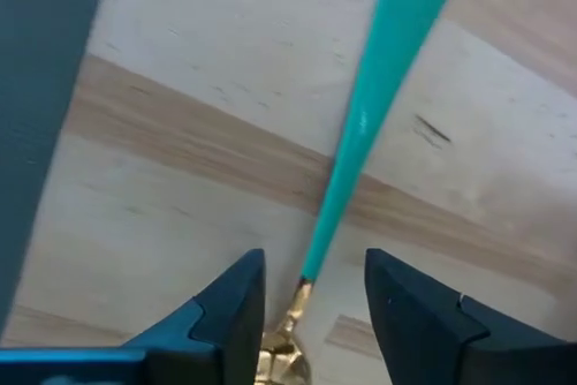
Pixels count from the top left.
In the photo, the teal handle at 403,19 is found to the right of the gripper.
